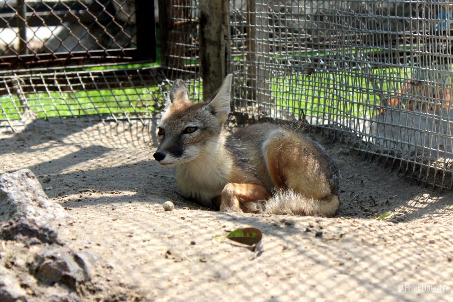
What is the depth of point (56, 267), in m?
2.844
